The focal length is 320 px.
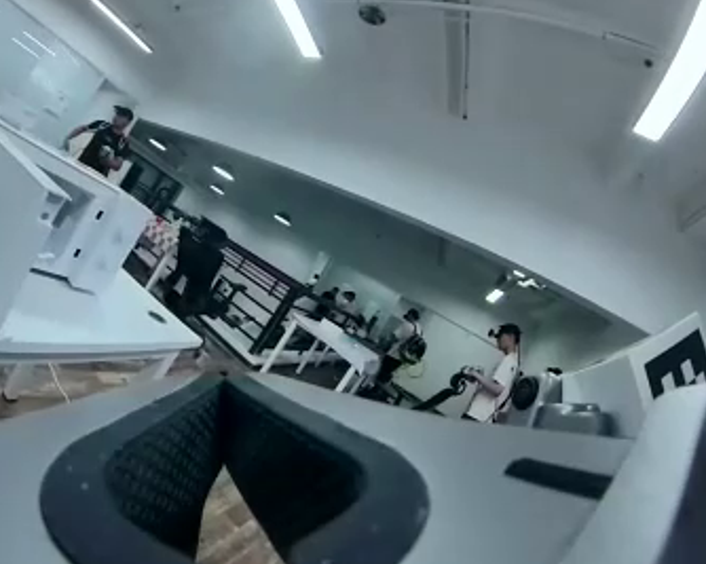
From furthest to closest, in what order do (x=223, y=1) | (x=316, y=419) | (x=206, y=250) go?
1. (x=223, y=1)
2. (x=206, y=250)
3. (x=316, y=419)

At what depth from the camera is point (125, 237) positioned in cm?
57.9

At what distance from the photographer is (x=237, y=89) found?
12.799ft

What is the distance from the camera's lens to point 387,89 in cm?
349.3

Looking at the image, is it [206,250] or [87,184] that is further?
[206,250]

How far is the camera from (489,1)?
196.9 centimetres

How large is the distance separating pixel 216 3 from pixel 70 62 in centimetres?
267.3

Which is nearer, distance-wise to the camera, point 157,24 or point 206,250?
point 206,250

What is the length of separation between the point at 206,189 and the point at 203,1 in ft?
10.78

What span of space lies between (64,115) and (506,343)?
22.054 feet

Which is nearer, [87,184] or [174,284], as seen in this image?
[87,184]

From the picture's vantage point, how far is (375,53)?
3078 millimetres

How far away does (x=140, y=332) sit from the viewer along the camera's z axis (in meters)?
0.63

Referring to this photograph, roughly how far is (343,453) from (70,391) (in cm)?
175.0

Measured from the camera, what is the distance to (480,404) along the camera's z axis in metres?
2.95

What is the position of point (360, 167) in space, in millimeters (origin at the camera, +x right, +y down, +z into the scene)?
(130, -1250, 3527)

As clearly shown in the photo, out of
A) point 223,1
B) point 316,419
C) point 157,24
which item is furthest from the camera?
point 157,24

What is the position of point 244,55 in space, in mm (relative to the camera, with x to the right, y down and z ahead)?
(-1403, -3408, 3877)

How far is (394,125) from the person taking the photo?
3.49 m

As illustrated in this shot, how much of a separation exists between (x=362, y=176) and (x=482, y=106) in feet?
4.84

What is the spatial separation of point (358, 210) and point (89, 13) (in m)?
5.70

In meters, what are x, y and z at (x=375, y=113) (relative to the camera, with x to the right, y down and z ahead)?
(0.360, -1.915, 3.522)

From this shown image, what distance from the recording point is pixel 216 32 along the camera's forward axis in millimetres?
3542
